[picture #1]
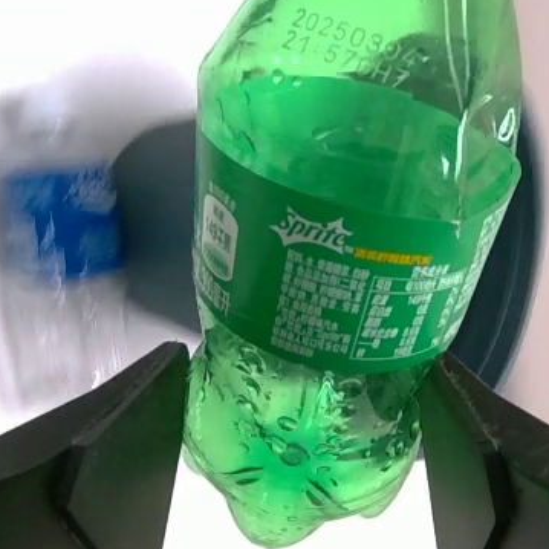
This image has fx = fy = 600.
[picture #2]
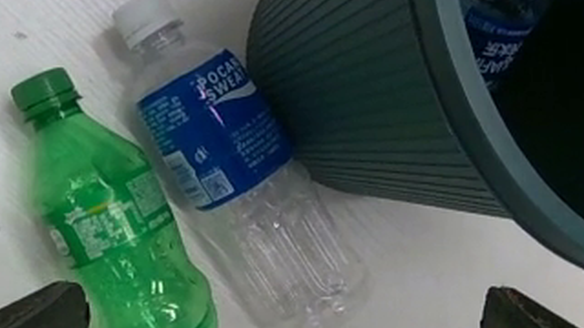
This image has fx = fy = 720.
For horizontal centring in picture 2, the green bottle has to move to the right.
